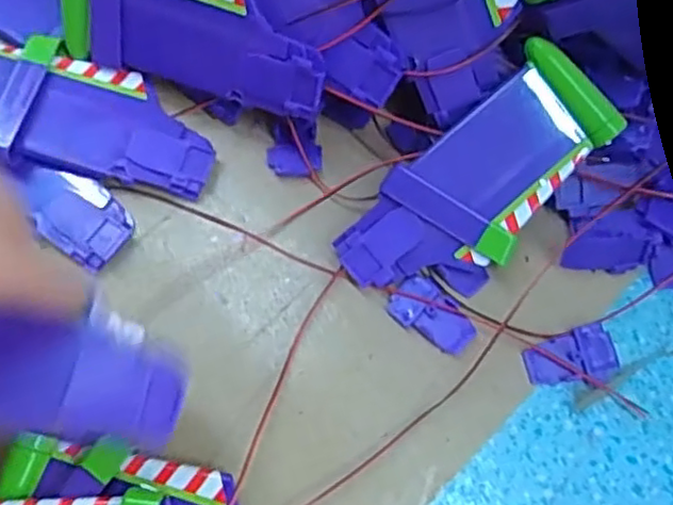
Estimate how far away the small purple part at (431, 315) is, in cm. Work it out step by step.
Edges: (399, 285), (466, 347)
Physical size ≈ 2.8 cm
Size in pixels = √((466 − 399)² + (347 − 285)²) = 91 px
Focal length ≈ 700 px
Distance = focal length × physical size ÷ size in pixels = 700 × 2.8 ÷ 91 = 21.5 cm
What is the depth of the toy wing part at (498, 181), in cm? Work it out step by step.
Edges: (359, 286), (583, 71)
Physical size ≈ 9.4 cm
Size in pixels = √((583 − 359)² + (286 − 71)²) = 310 px
Distance = focal length × physical size ÷ size in pixels = 700 × 9.4 ÷ 310 = 21.2 cm
